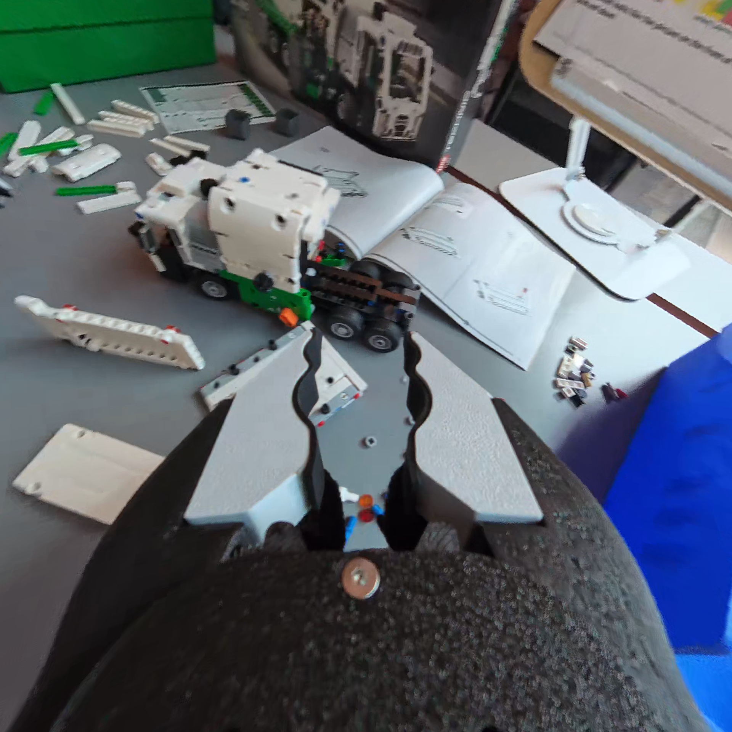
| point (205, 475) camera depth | 7.1 cm. |
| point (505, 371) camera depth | 27.1 cm. |
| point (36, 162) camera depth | 29.8 cm. |
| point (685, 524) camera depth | 15.1 cm. |
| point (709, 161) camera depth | 23.3 cm. |
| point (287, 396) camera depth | 9.4 cm. |
